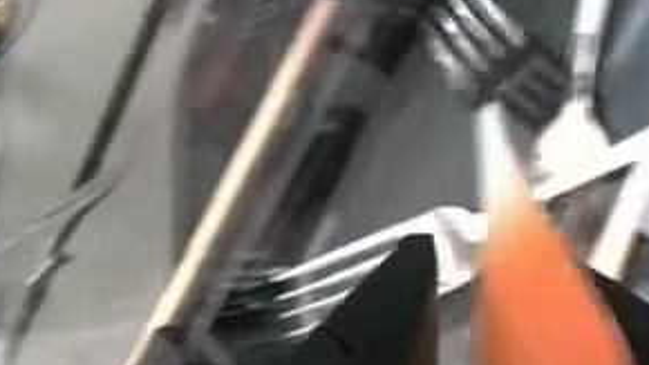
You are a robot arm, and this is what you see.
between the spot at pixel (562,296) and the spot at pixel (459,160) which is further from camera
the spot at pixel (459,160)
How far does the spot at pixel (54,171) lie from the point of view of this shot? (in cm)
190.1 cm
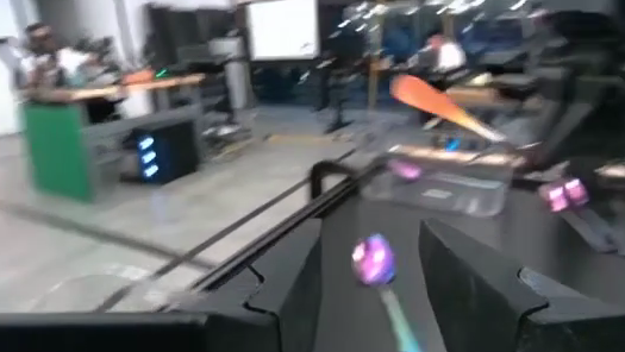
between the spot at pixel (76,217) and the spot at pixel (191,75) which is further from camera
the spot at pixel (191,75)
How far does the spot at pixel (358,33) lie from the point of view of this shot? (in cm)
385.7 cm
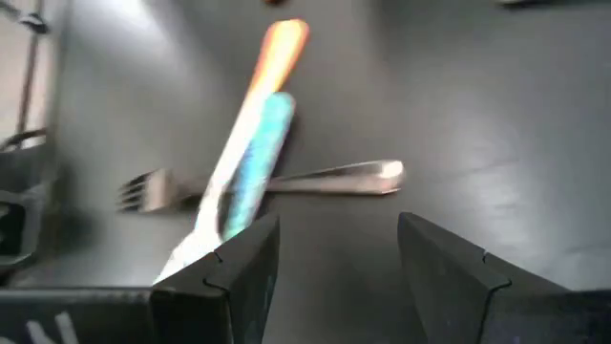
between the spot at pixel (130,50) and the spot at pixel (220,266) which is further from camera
the spot at pixel (130,50)
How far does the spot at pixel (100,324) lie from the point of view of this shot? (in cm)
3.6 cm
